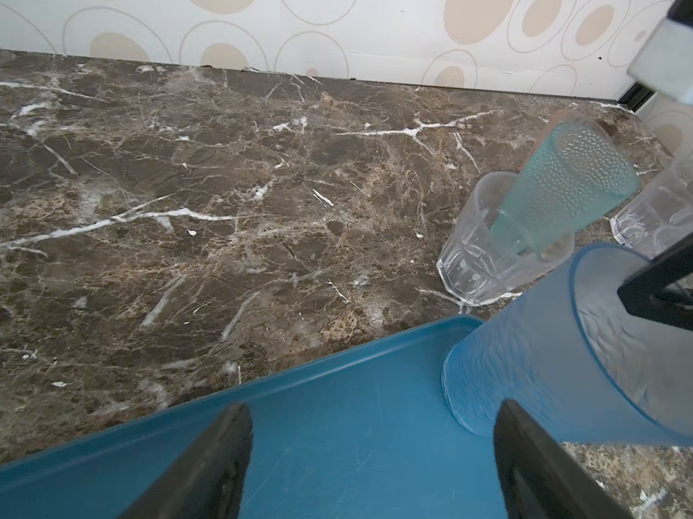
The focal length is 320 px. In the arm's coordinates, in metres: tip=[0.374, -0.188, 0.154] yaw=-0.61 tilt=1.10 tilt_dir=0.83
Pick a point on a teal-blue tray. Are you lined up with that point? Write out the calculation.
Teal-blue tray: pixel (338, 428)
Spot straight below the gripper: (314, 458)
Error right in the image ~ 0.014 m
Error up in the image ~ 0.016 m
Image right, in the arm's axes = (cos(yaw), sin(yaw)) = (cos(-0.61), sin(-0.61)) = (0.820, -0.573)
Image up, in the arm's axes = (-sin(yaw), cos(yaw)) = (0.573, 0.820)
Move = error right * image right + error up * image up = 0.014 * (0.820, -0.573) + 0.016 * (0.573, 0.820) = (0.021, 0.005) m
Target = tip + move = (0.374, -0.188) + (0.021, 0.005) = (0.395, -0.183) m
Length of the move = sqrt(0.021**2 + 0.005**2) = 0.022 m
Lined up (within 0.02 m)? 0.022 >= 0.02, so no
